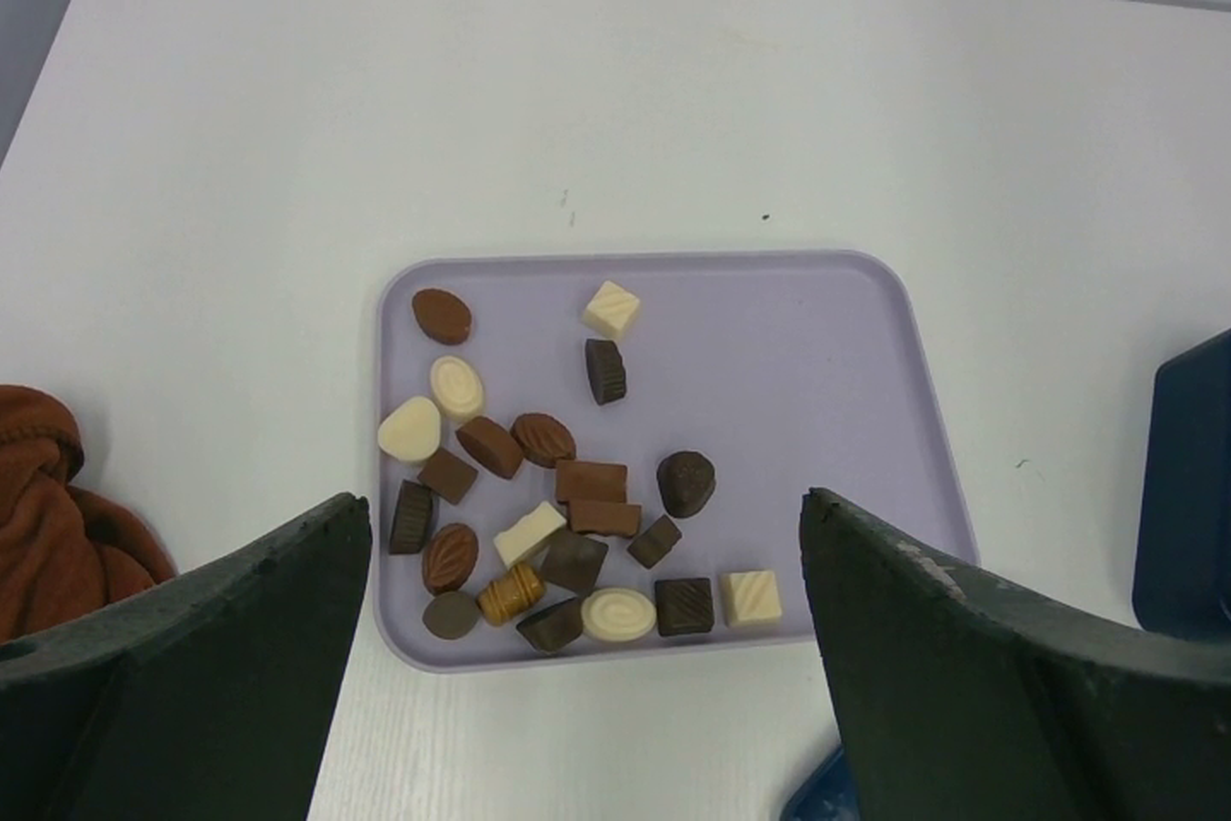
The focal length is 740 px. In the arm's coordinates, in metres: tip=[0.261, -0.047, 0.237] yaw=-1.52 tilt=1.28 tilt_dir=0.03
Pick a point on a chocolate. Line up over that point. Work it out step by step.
Chocolate: pixel (482, 437)
Spot straight below the gripper: (551, 628)
Error right in the picture: about -0.035 m
Error up in the picture: about 0.092 m
Picture right, in the arm's axes = (cos(yaw), sin(yaw)) = (cos(-1.52), sin(-1.52)) = (0.051, -0.999)
Picture up, in the arm's axes = (-sin(yaw), cos(yaw)) = (0.999, 0.051)
Move = error right * picture right + error up * picture up = -0.035 * (0.051, -0.999) + 0.092 * (0.999, 0.051) = (0.090, 0.040) m
Goal = tip + move = (0.261, -0.047) + (0.090, 0.040) = (0.351, -0.007) m
Distance to move = sqrt(0.090^2 + 0.040^2) = 0.098 m
Lined up to begin with (within 0.02 m)? 0.098 >= 0.02, so no
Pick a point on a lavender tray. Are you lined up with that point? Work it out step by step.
Lavender tray: pixel (770, 346)
Spot straight below the gripper: (551, 628)
Error right in the picture: about 0.124 m
Error up in the picture: about 0.159 m
Picture right, in the arm's axes = (cos(yaw), sin(yaw)) = (cos(-1.52), sin(-1.52)) = (0.051, -0.999)
Picture up, in the arm's axes = (-sin(yaw), cos(yaw)) = (0.999, 0.051)
Move = error right * picture right + error up * picture up = 0.124 * (0.051, -0.999) + 0.159 * (0.999, 0.051) = (0.165, -0.116) m
Goal = tip + move = (0.261, -0.047) + (0.165, -0.116) = (0.426, -0.163) m
Distance to move = sqrt(0.165^2 + (-0.116)^2) = 0.202 m
Lined up (within 0.02 m)? 0.202 >= 0.02, so no
